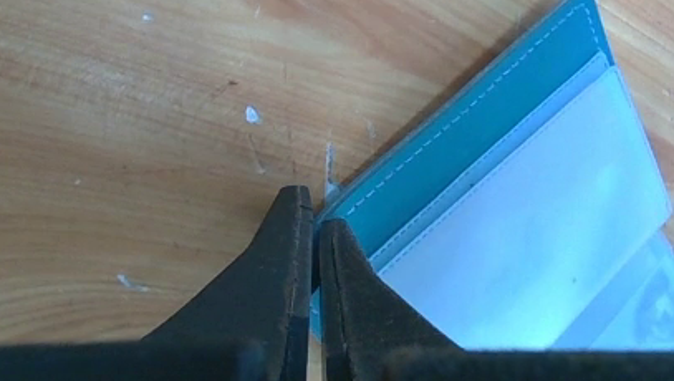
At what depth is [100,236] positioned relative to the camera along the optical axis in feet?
0.430

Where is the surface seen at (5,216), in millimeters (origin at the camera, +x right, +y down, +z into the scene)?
(-56, 4, 121)

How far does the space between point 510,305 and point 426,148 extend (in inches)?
2.13

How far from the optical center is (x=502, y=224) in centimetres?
18.1

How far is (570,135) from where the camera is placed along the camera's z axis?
19.0 cm

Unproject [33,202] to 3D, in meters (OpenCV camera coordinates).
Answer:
(-0.053, 0.002, 0.123)

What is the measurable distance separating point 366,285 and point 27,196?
0.061 m

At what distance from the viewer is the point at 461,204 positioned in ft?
0.565

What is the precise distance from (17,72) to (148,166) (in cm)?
2.9

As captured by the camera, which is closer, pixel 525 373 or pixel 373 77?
pixel 525 373

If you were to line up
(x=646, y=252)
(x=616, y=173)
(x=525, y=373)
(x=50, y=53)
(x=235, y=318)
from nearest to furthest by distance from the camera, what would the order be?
(x=525, y=373) → (x=235, y=318) → (x=50, y=53) → (x=616, y=173) → (x=646, y=252)

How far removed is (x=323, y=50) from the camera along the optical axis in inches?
5.82

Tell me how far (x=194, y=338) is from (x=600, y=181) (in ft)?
0.492

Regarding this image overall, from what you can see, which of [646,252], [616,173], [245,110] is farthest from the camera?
[646,252]

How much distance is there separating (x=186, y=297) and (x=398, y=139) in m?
0.059

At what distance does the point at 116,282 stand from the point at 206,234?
1.9 cm

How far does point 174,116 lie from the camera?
0.133 m

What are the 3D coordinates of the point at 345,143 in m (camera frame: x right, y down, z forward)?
(0.002, -0.010, 0.156)

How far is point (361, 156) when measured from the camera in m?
0.159

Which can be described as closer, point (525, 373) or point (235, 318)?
point (525, 373)

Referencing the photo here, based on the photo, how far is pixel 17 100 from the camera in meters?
0.118

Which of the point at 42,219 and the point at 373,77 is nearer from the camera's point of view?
the point at 42,219

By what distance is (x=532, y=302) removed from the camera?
0.640ft
